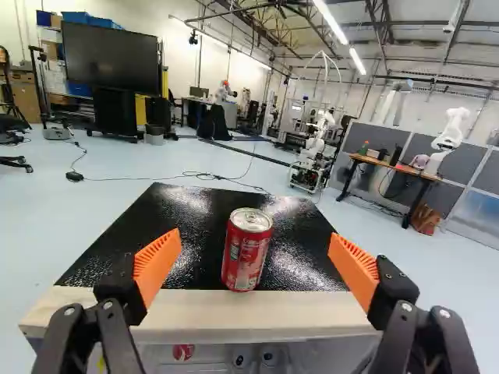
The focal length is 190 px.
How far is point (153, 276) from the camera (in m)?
0.131
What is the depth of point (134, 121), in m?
3.646
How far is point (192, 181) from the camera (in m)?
2.531
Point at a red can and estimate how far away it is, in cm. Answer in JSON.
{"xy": [248, 235], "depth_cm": 21.7}
